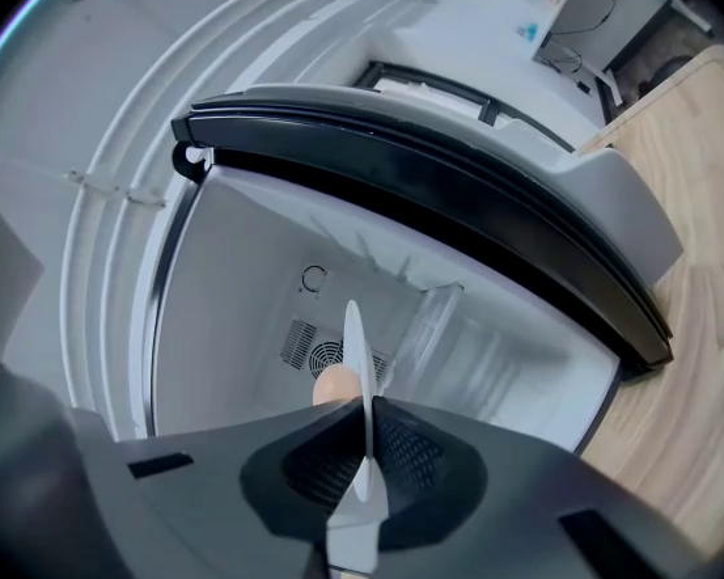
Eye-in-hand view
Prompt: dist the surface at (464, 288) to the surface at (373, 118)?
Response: In the real scene, the surface at (464, 288) and the surface at (373, 118) are separated by 13.3 cm, point to point.

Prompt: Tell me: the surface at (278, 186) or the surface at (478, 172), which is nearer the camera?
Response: Comparing how far the surface at (278, 186) and the surface at (478, 172) are from the camera, the nearer is the surface at (478, 172).

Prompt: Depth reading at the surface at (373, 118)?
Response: In camera coordinates, the surface at (373, 118) has a depth of 8.0 cm.

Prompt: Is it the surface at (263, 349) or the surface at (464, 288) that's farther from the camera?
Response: Of the two, the surface at (263, 349) and the surface at (464, 288), the farther is the surface at (263, 349).

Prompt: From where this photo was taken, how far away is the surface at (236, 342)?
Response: The surface at (236, 342) is at a depth of 27.4 cm.

